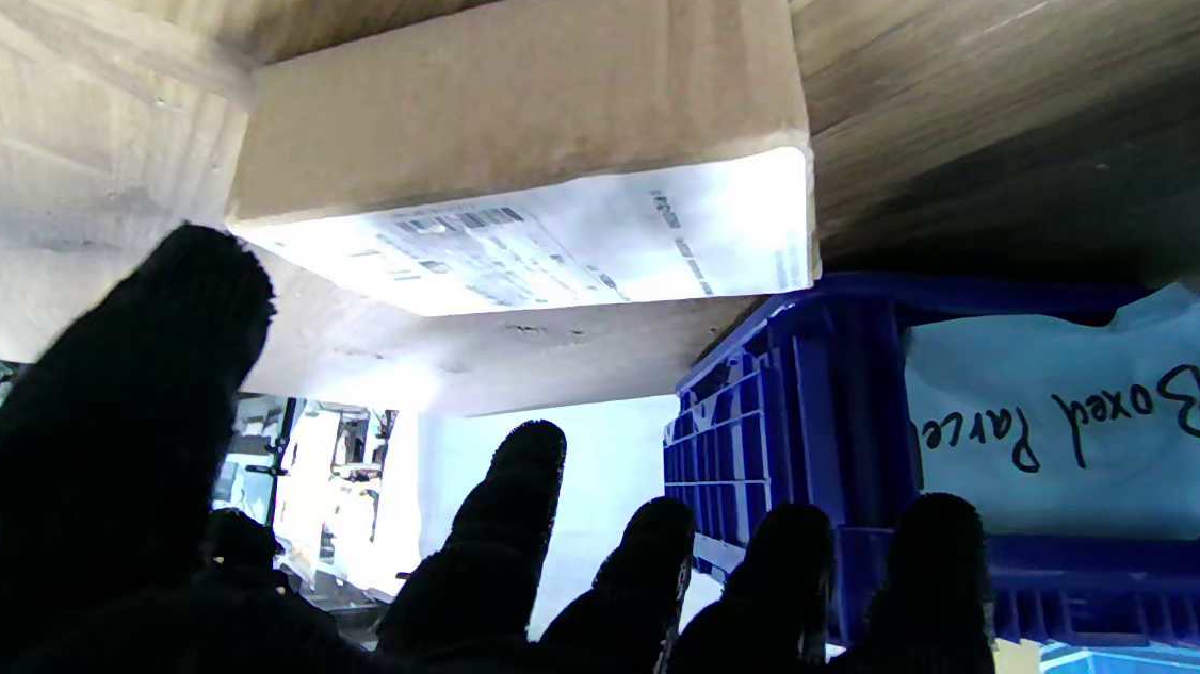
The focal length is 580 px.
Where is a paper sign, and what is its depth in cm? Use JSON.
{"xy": [1081, 425], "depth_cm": 23.5}
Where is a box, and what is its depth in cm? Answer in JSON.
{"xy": [535, 153], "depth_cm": 10.9}
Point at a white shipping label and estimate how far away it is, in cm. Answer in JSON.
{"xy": [687, 230], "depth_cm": 12.3}
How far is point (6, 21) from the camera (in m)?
0.137
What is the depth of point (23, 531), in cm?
5.0
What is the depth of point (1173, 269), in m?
0.235
